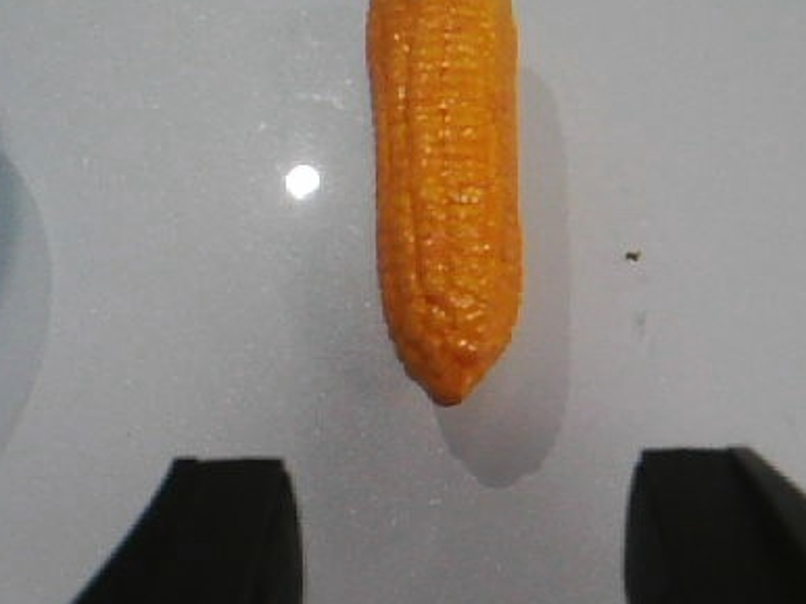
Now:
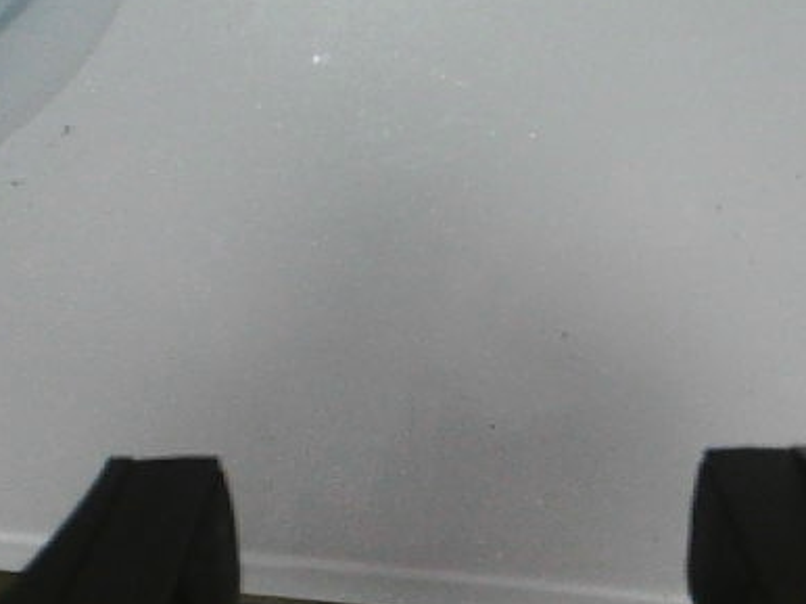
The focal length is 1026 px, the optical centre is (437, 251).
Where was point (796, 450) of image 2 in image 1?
on the gripper
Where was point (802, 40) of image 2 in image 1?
[716, 413]
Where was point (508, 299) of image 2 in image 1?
out of view
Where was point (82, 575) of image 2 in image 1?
on the gripper
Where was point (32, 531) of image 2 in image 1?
out of view
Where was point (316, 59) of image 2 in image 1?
hidden
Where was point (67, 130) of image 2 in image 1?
out of view
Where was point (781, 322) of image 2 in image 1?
out of view
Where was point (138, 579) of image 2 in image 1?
on the gripper
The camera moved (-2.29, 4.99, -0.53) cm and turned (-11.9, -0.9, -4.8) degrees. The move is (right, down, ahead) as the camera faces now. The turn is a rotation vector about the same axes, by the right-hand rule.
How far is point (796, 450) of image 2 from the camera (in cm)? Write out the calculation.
Same point in image 1: it moves with the camera, so can't triangulate
Depth by eye ≈ 10.6 cm
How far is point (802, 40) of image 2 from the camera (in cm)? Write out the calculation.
Same point in image 1: (716, 413)
Lens distortion: small
Without the rotation = (716, 413) rotated by (11.9, 0.9, 4.8) degrees = (724, 222)
Disparity in y = 222 - 40 = 182 px
Pixels from centre = 222 - 251 = -29 px
Depth = (focal length · move down - pixels from centre · move ahead) / disparity = (1026 · 4.99 - (-29) · (-0.53)) / 182 = (5119.74 - 15.37) / 182 = 5104.37 / 182 = 28.0 cm
